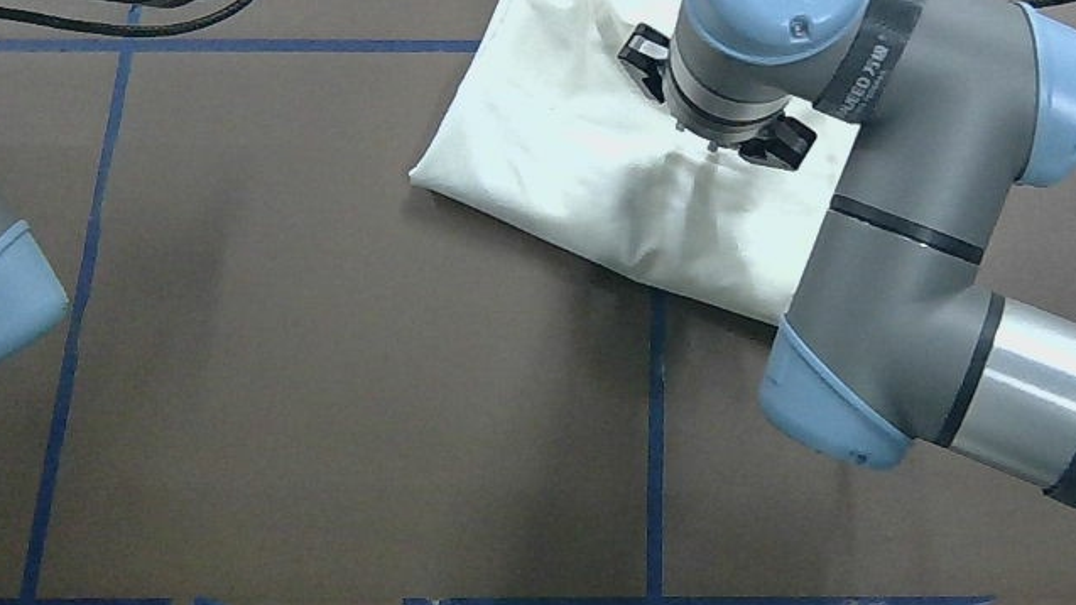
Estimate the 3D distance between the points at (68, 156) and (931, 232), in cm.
65.7
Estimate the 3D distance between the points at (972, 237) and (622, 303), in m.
0.360
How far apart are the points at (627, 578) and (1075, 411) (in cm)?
36.7
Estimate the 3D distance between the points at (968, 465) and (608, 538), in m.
0.244
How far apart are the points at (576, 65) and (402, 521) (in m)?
0.339
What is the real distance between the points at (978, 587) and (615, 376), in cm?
27.5
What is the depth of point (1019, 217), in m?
0.854
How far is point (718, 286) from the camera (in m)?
0.810
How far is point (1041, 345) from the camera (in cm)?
51.0
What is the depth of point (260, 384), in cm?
80.2
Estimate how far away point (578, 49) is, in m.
0.878
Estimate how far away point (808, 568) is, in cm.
76.5
